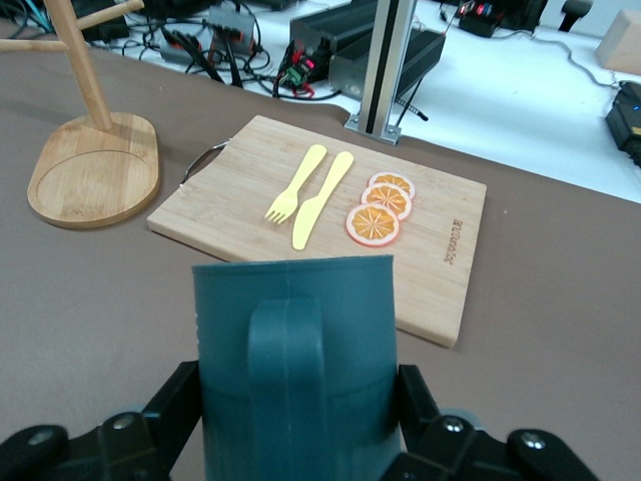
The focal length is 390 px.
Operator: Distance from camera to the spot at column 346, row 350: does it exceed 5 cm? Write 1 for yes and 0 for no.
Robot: 1
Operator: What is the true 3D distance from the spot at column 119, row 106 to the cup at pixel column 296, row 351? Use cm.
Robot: 59.9 cm.
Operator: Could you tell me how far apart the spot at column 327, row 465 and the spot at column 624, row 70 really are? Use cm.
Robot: 107.9 cm.
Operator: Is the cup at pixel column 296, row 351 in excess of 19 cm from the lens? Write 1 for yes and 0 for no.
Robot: 0
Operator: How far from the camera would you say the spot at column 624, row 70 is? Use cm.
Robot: 84.2 cm.
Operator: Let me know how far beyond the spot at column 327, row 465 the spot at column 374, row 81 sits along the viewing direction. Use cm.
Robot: 39.8 cm.
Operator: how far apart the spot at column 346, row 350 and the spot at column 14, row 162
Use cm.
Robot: 53.6 cm.
